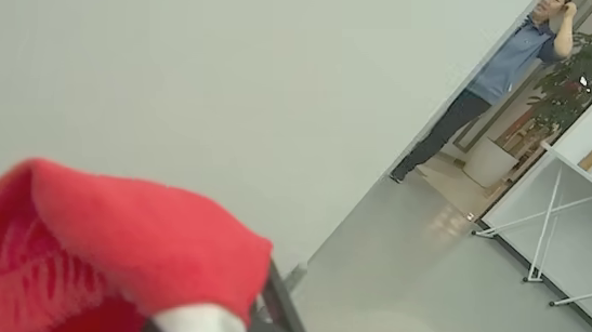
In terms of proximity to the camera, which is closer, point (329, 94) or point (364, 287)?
point (329, 94)

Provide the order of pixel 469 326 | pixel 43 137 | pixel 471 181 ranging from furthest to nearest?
pixel 471 181 → pixel 469 326 → pixel 43 137

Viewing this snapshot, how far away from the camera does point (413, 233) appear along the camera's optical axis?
10.105 ft

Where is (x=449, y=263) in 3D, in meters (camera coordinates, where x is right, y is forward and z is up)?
(0.822, 3.025, -0.534)

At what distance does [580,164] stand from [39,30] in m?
3.79

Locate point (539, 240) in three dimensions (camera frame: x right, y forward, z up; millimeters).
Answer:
(1609, 3827, -510)

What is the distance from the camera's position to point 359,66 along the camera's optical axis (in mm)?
889

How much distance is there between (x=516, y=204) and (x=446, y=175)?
98.6cm

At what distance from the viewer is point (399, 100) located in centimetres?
103.1

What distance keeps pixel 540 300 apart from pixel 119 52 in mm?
3483

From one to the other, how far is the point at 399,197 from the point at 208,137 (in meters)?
2.89

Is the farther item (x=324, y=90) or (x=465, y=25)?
(x=465, y=25)

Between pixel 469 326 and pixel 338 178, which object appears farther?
pixel 469 326

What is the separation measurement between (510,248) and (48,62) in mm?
3914

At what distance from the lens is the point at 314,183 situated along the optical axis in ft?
3.41

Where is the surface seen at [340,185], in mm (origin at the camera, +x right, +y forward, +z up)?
(87, 1104, -41)

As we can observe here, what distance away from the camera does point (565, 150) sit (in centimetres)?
377.1

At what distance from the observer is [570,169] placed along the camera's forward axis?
3.76 metres

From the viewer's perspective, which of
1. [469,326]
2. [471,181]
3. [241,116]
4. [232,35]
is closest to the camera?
[232,35]

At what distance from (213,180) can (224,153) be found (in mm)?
52

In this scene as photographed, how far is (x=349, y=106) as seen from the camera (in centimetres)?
94.3

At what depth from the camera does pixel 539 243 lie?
12.547 feet

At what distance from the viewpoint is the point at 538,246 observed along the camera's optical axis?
383.2 cm
